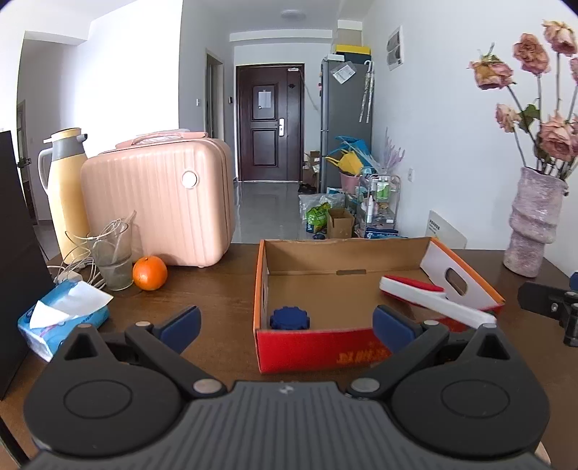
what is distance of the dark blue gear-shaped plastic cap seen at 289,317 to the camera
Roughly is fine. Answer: 353 millimeters
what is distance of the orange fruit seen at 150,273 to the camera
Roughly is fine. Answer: 411 millimeters
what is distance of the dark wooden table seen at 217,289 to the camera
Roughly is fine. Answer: 442 millimeters
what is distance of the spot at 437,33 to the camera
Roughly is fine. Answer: 1022 millimeters
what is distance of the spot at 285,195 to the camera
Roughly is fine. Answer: 3959 millimeters
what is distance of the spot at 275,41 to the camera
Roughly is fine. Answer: 3616 millimeters
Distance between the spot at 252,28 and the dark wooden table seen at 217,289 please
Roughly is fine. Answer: 4534 millimeters
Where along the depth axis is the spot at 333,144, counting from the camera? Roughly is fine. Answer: 2766 millimeters
